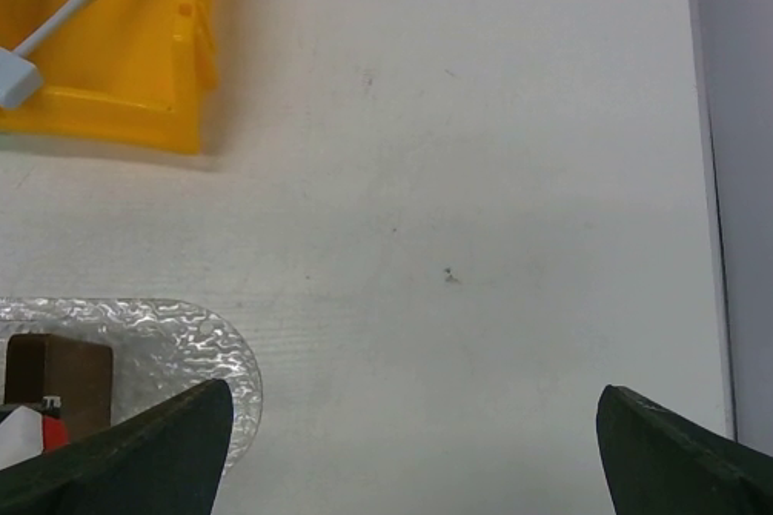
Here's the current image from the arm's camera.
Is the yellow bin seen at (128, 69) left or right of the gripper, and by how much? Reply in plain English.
My estimate is 7.1 inches left.
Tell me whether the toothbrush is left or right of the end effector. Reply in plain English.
For the toothbrush, it's left.
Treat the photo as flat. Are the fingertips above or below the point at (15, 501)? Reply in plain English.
The fingertips appear above the point at (15, 501) in the photo.
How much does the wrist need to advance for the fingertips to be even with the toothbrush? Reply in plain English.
Estimated 8.2 inches.
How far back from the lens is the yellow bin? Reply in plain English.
Close to 14.6 inches.
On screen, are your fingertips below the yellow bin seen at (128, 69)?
Yes.
